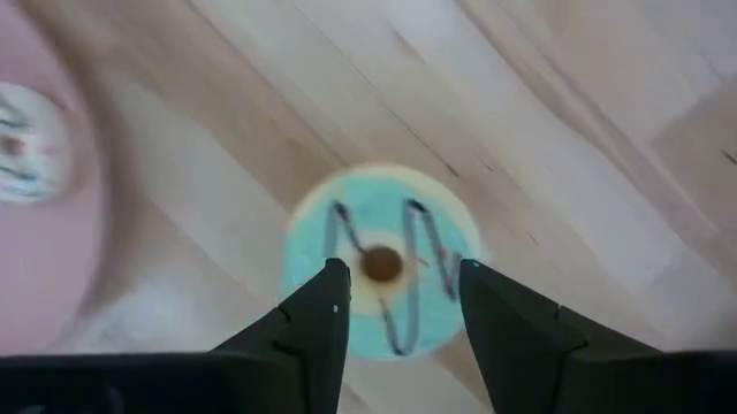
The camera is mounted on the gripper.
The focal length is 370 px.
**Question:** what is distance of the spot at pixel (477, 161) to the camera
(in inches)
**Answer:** Around 6.3 in.

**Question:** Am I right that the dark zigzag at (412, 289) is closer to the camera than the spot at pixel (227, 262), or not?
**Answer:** Yep.

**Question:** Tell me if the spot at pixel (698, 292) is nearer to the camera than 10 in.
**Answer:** Yep.

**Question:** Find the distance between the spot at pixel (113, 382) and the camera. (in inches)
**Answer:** Around 1.4 in.

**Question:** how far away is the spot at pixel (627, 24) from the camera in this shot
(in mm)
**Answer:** Around 144 mm.

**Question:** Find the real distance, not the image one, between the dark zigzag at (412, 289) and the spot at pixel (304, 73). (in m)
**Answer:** Around 0.100 m.

